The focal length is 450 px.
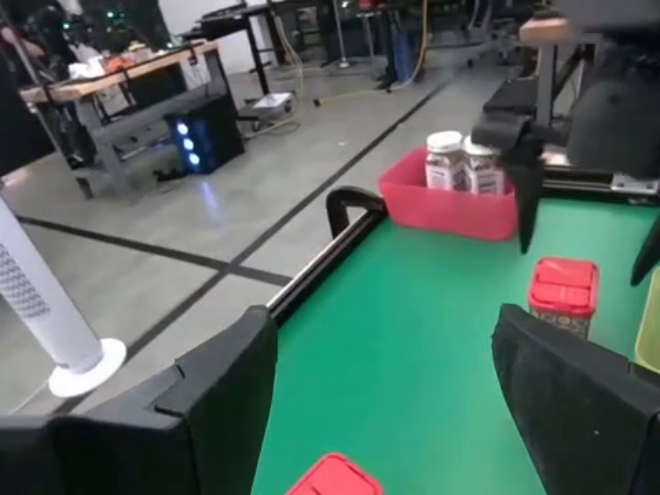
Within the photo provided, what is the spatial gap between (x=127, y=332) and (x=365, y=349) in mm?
1947

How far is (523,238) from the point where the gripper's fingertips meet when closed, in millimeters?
271

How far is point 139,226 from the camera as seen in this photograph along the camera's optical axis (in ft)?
10.308

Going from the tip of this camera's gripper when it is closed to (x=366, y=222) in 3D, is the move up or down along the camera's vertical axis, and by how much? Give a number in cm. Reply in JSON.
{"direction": "up", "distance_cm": 5.8}

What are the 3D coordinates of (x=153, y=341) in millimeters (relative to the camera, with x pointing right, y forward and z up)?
(-790, 2005, -422)

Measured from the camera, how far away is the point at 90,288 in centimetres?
255.9

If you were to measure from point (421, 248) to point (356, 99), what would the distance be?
14.559 feet

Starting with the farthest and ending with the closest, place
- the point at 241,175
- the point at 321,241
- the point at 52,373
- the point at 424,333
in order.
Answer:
the point at 241,175 > the point at 321,241 > the point at 52,373 > the point at 424,333

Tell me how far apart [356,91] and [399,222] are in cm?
464.8

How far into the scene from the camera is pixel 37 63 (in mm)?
3452

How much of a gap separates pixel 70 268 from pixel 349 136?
2.322 m

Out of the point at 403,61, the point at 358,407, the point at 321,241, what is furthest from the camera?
the point at 403,61

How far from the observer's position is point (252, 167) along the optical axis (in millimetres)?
3693

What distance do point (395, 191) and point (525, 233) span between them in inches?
12.26

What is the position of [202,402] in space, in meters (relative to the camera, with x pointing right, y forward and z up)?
(-0.018, 0.063, -0.022)

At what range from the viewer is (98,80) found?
10.591 ft

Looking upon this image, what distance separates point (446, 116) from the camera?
3727mm

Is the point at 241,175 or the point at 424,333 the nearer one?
the point at 424,333

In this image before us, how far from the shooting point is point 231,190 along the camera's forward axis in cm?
336.8

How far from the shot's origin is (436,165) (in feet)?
2.059

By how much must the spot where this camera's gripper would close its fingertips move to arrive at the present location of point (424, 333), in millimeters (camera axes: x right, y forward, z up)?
(85, 353, -70)

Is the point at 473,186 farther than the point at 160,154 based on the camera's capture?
No

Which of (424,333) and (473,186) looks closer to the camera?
(424,333)

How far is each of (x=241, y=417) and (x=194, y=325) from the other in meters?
2.074

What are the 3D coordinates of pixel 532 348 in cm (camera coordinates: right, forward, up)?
(3.9, 8.3, -1.9)

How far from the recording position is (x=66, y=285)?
2.645m

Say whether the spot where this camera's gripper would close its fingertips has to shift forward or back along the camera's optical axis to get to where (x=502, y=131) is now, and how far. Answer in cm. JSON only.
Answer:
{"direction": "forward", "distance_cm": 20.3}
